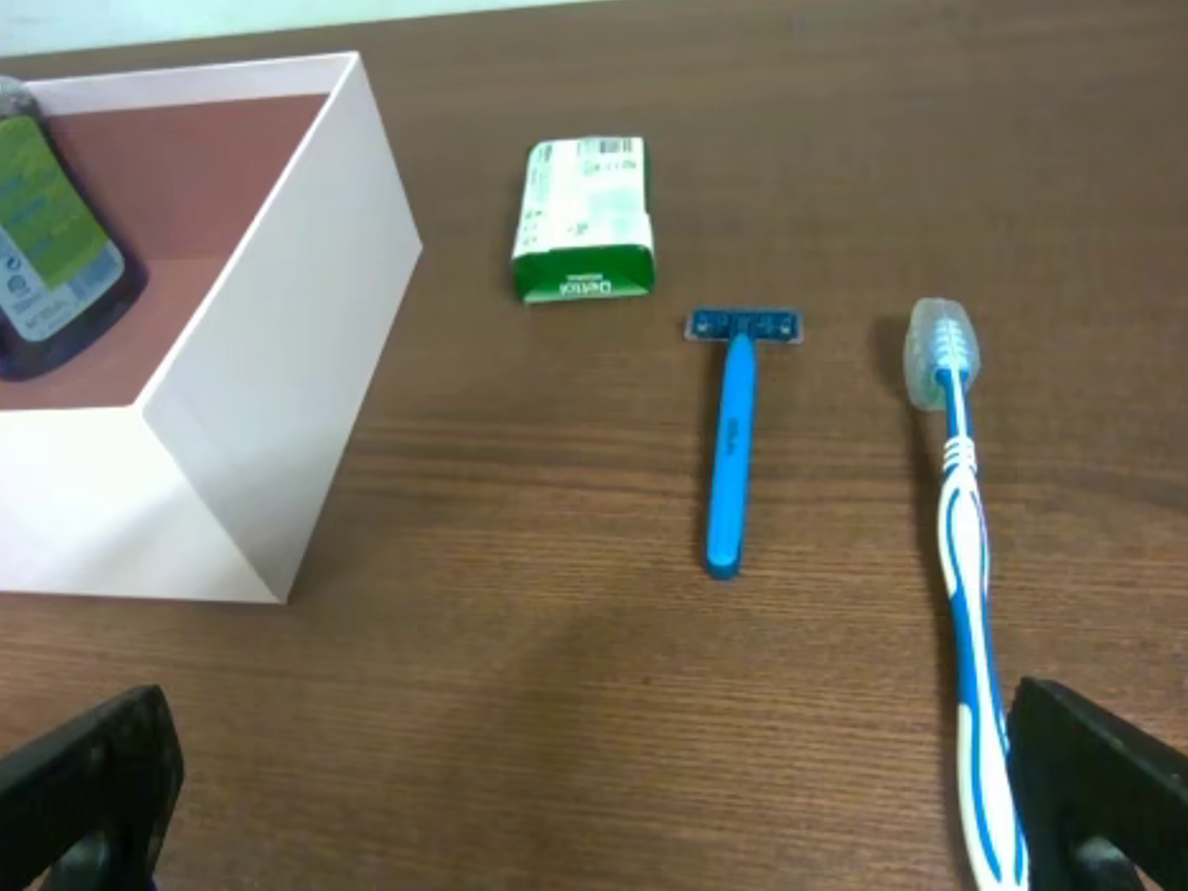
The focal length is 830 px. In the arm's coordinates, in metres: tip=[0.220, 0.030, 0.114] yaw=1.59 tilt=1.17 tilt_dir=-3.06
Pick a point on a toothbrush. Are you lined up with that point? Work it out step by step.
Toothbrush: at (945, 355)
Spot straight below the gripper: below the image
Offset right in the image ≈ 0.107 m
Offset up in the image ≈ 0.162 m
Image right, in the arm's axes = (cos(yaw), sin(yaw)) = (cos(1.59), sin(1.59)) = (-0.019, 1.000)
Image up, in the arm's axes = (-sin(yaw), cos(yaw)) = (-1.000, -0.019)
Move = offset right * image right + offset up * image up = 0.107 * (-0.019, 1.000) + 0.162 * (-1.000, -0.019) = (-0.164, 0.104) m
New position = tip + move = (0.220, 0.030) + (-0.164, 0.104) = (0.056, 0.134) m
Distance to move = sqrt((-0.164)^2 + 0.104^2) = 0.194 m
Lined up (within 0.02 m)? 0.194 >= 0.02, so no
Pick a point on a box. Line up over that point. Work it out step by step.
Box: at (113, 479)
Spot straight below the gripper: below the image
Offset right in the image ≈ -0.131 m
Offset up in the image ≈ 0.097 m
Image right, in the arm's axes = (cos(yaw), sin(yaw)) = (cos(1.59), sin(1.59)) = (-0.019, 1.000)
Image up, in the arm's axes = (-sin(yaw), cos(yaw)) = (-1.000, -0.019)
Move = offset right * image right + offset up * image up = -0.131 * (-0.019, 1.000) + 0.097 * (-1.000, -0.019) = (-0.095, -0.133) m
New position = tip + move = (0.220, 0.030) + (-0.095, -0.133) = (0.125, -0.103) m
Distance to move = sqrt((-0.095)^2 + (-0.133)^2) = 0.163 m
Lined up already (within 0.02 m)? 0.163 >= 0.02, so no
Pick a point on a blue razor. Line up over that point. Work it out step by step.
Blue razor: at (741, 327)
Spot straight below the gripper: below the image
Offset right in the image ≈ 0.046 m
Offset up in the image ≈ 0.200 m
Image right, in the arm's axes = (cos(yaw), sin(yaw)) = (cos(1.59), sin(1.59)) = (-0.019, 1.000)
Image up, in the arm's axes = (-sin(yaw), cos(yaw)) = (-1.000, -0.019)
Move = offset right * image right + offset up * image up = 0.046 * (-0.019, 1.000) + 0.200 * (-1.000, -0.019) = (-0.201, 0.042) m
New position = tip + move = (0.220, 0.030) + (-0.201, 0.042) = (0.019, 0.072) m
Distance to move = sqrt((-0.201)^2 + 0.042^2) = 0.205 m
Lined up already (within 0.02 m)? 0.205 >= 0.02, so no
